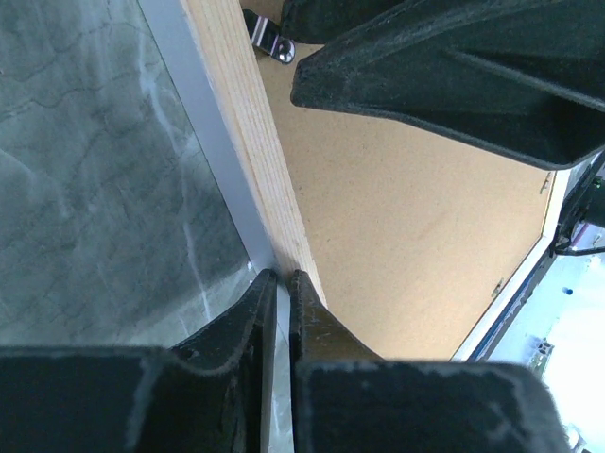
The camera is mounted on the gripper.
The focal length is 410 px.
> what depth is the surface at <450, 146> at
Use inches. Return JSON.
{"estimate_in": 8.8}
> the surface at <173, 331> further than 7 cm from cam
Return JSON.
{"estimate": true}
